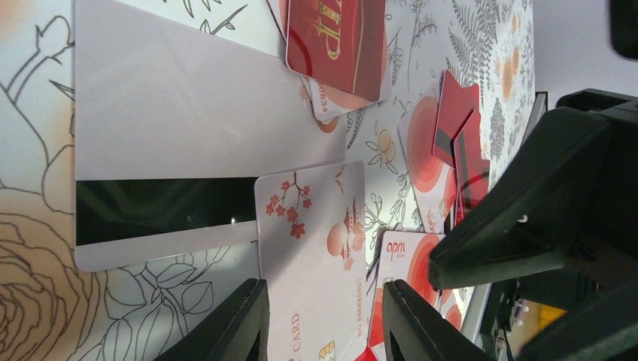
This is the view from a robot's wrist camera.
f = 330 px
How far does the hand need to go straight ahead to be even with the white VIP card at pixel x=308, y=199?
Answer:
0.026 meters
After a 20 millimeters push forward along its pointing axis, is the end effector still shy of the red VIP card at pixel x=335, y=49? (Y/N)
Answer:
Y
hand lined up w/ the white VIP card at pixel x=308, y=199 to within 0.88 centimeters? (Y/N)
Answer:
N
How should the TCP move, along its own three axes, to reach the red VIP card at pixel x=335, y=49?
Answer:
right: 0.003 meters; up: 0.065 meters; forward: 0.051 meters
